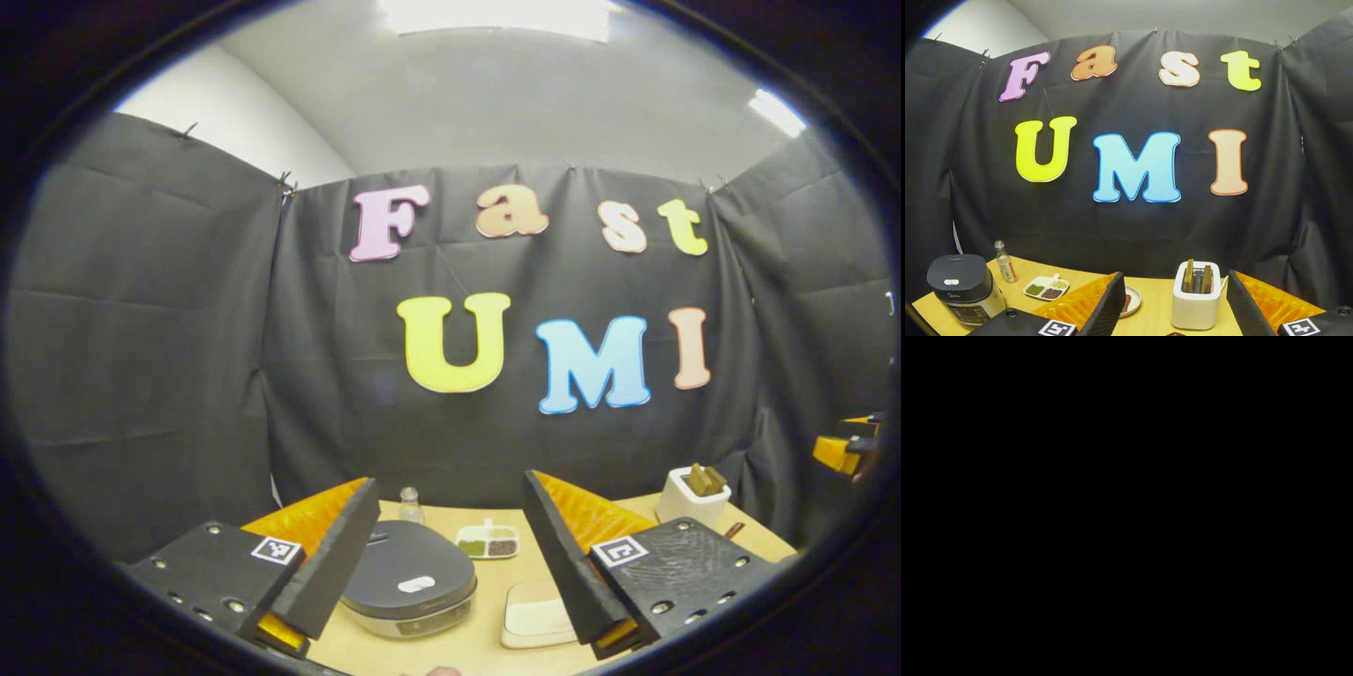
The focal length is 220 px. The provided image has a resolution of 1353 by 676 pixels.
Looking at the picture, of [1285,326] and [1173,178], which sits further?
[1173,178]

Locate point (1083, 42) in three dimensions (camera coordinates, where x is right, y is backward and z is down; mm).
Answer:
(-292, -936, -762)

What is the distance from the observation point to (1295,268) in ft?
1.965

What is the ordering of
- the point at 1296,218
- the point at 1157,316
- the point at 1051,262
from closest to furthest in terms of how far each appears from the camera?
1. the point at 1157,316
2. the point at 1296,218
3. the point at 1051,262

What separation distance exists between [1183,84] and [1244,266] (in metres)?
0.985

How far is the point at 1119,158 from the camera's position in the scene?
85.5cm

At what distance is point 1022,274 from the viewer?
2.488 ft

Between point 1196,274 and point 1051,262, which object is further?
point 1051,262

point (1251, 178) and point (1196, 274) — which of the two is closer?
point (1196, 274)

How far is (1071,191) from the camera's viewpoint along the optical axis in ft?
2.898

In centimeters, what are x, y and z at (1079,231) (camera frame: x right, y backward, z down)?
(-23.1, -87.1, 30.4)

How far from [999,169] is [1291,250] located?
4.915 feet

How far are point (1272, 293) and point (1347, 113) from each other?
0.811 meters

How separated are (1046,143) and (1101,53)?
0.561 meters

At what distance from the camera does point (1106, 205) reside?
85.8 centimetres

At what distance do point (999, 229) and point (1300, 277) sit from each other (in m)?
1.484

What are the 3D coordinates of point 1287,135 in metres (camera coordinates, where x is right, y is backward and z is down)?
(0.683, -0.734, -0.188)

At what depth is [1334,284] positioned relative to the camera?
0.364 m

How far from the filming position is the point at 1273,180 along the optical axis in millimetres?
746

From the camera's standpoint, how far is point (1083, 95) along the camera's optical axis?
906 millimetres

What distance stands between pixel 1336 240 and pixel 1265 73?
926 mm

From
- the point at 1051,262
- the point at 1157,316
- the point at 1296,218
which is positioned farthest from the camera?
the point at 1051,262

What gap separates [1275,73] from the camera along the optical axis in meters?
0.787
